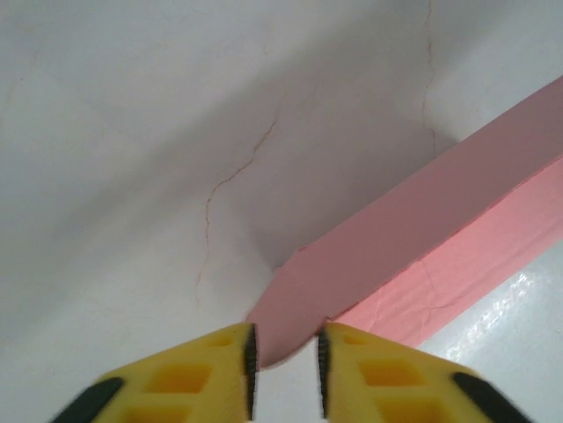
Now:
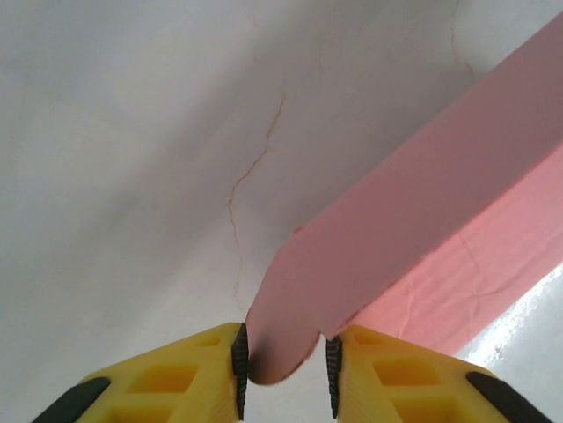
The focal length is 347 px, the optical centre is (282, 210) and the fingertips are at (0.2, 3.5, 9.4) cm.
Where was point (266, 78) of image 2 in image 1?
[264, 100]
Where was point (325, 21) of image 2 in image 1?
[325, 65]
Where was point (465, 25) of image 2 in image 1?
[436, 96]
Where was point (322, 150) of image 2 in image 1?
[300, 172]
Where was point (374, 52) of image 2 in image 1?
[360, 100]
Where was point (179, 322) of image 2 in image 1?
[135, 303]
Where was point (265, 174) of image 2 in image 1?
[245, 183]
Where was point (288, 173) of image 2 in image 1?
[267, 186]
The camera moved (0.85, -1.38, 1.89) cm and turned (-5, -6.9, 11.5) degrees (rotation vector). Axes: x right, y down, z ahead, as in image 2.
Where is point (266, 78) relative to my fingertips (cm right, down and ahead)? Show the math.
Same point in image 1: (264, 100)
Lens distortion: small
With the camera's turn undone = (264, 100) rotated by (5, 6.9, -11.5) degrees = (280, 68)
Disparity in x = 280 - 266 = 14 px
Pixels from centre = 280 - 282 = -2 px
Depth = (focal length * move right - pixels from centre * move ahead) / disparity = (347 * 0.85 - (-2) * 1.89) / 14 = (294.95 - (-3.78)) / 14 = 298.73 / 14 = 21.3 cm
Right of the camera = (x - centre x) * depth / focal length = (266 - 282) * 21.3 / 347 = -1.0 cm
Down from the camera = (y - centre y) * depth / focal length = (78 - 210) * 21.3 / 347 = -8.1 cm
From the fingertips = (right, down, depth) - fingertips = (-1.0, -8.1, 21.3) - (0.2, 3.5, 9.4) = (-1.2, -11.6, 11.9) cm
Would the fingertips close on that exact spot? no
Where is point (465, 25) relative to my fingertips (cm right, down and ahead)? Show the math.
Same point in image 1: (436, 96)
Lens distortion: small
With the camera's turn undone = (436, 96) rotated by (5, 6.9, -11.5) degrees = (464, 17)
Disparity in y = 17 - 25 = -8 px, too small to triangulate
Depth ≈ 19.7 cm
Right of the camera ≈ 10.6 cm
Down from the camera ≈ -10.7 cm
From the fingertips = (right, down, depth) - fingertips = (10.6, -10.7, 19.7) - (0.2, 3.5, 9.4) = (10.4, -14.2, 10.3) cm
Would the fingertips close on that exact spot? no
